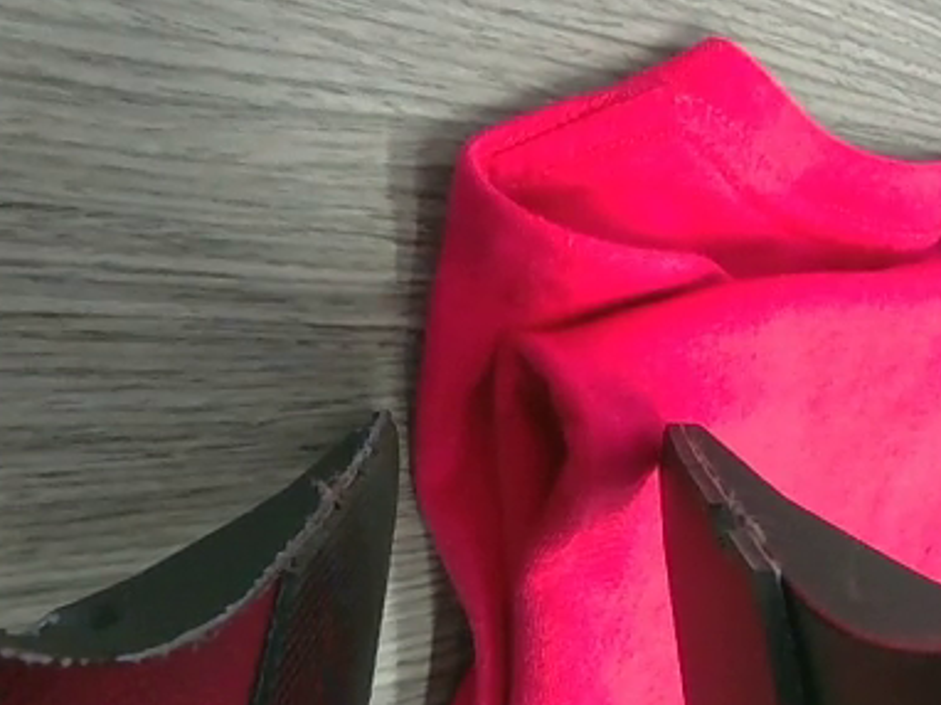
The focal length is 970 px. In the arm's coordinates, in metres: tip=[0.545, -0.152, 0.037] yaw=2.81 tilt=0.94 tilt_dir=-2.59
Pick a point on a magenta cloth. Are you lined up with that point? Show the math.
Magenta cloth: at (907, 336)
Spot straight below the gripper: (534, 436)
Offset right in the image ≈ 0.096 m
Offset up in the image ≈ 0.003 m
Image right, in the arm's axes = (cos(yaw), sin(yaw)) = (cos(2.81), sin(2.81)) = (-0.946, 0.326)
Image up, in the arm's axes = (-sin(yaw), cos(yaw)) = (-0.326, -0.946)
Move = offset right * image right + offset up * image up = 0.096 * (-0.946, 0.326) + 0.003 * (-0.326, -0.946) = (-0.092, 0.028) m
Goal = tip + move = (0.545, -0.152) + (-0.092, 0.028) = (0.453, -0.124) m
Distance to move = sqrt((-0.092)^2 + 0.028^2) = 0.096 m
Lined up (within 0.02 m)? 0.096 >= 0.02, so no
